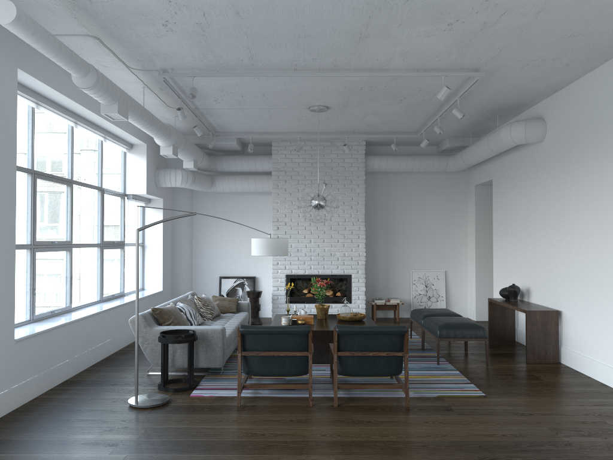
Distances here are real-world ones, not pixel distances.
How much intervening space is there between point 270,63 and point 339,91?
1.26 m

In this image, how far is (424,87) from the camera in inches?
244

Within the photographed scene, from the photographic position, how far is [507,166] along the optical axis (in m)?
7.99

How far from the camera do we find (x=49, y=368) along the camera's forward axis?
5165 millimetres

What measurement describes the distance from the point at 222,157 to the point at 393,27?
5.62 meters

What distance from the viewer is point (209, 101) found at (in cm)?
682

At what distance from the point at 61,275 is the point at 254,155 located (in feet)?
82.9

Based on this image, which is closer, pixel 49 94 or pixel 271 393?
pixel 271 393

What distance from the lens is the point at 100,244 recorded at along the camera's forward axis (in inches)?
285

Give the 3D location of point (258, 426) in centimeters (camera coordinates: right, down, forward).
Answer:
(-37, 152, 410)

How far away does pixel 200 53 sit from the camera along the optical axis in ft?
16.6

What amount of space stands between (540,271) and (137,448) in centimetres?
534

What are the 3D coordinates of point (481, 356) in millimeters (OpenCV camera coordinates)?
(2173, 1571, 6588)

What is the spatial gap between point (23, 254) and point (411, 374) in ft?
93.5

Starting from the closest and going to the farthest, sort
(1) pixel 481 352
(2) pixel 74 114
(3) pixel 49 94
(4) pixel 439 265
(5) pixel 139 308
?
(3) pixel 49 94
(2) pixel 74 114
(1) pixel 481 352
(5) pixel 139 308
(4) pixel 439 265

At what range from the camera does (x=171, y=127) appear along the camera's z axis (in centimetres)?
702

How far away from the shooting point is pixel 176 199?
9750 mm

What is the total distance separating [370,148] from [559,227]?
14.4 feet

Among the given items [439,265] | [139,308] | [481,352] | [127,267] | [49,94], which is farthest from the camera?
[127,267]

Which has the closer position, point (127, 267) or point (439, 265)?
point (439, 265)

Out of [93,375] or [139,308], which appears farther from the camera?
[139,308]

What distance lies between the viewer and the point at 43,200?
2942 centimetres

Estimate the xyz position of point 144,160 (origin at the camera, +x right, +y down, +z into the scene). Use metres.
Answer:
(-2.51, -1.07, 8.22)
